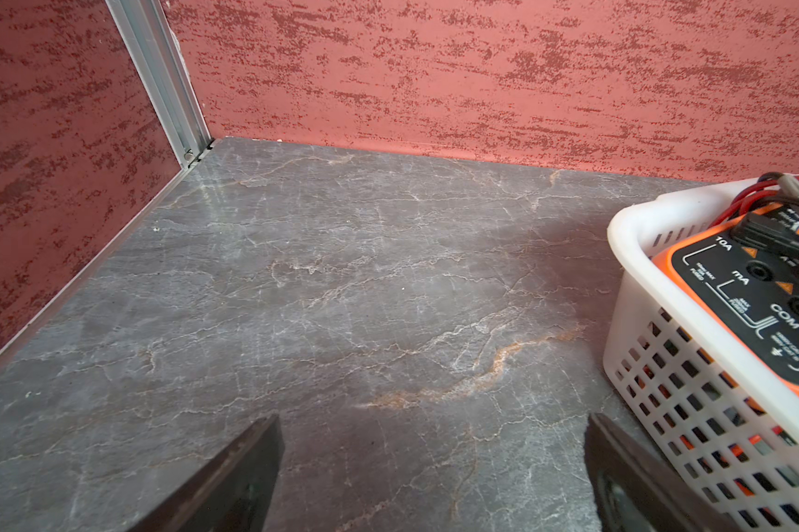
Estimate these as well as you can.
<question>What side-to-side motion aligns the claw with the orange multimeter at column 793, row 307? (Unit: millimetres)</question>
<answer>152 mm right</answer>
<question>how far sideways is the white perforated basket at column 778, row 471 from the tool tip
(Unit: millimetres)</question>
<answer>130 mm right</answer>
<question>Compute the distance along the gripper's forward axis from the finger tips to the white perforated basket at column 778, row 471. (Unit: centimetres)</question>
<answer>about 0.8 cm</answer>
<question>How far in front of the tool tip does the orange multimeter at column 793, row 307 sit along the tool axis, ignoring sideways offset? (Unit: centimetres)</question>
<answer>about 4.5 cm</answer>
